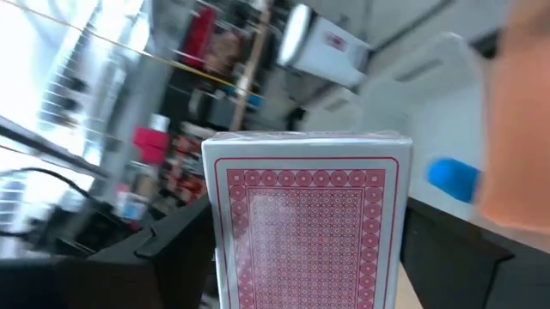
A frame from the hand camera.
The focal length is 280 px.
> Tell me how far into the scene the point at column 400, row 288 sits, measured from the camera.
approximately 12.8 in
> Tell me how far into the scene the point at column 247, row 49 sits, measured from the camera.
approximately 104.8 in
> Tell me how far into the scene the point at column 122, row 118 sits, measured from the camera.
approximately 159.2 in
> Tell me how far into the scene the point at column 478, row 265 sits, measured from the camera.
approximately 2.5 in
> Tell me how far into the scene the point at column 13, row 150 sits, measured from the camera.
approximately 105.5 in
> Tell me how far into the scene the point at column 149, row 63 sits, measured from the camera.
approximately 168.3 in
